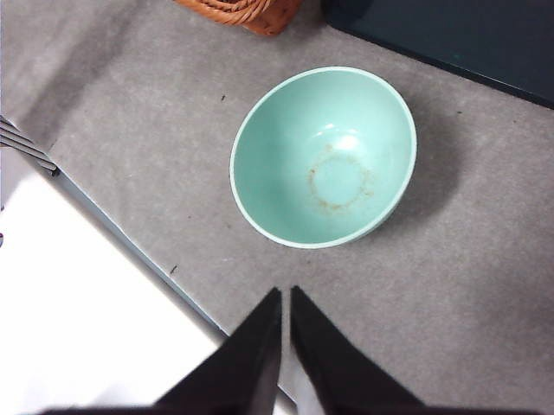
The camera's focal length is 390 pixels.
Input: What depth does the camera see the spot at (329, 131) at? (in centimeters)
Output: 28.7 cm
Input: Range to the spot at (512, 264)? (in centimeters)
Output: 23.5 cm
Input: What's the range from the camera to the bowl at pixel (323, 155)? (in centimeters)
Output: 29.3 cm
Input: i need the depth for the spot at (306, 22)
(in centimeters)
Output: 33.9 cm
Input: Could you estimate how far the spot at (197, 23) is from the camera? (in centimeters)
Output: 38.8 cm
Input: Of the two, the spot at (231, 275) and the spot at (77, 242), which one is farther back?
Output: The spot at (77, 242)
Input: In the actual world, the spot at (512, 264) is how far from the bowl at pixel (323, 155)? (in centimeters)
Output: 14.2 cm
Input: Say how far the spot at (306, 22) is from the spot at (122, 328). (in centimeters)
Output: 30.3 cm
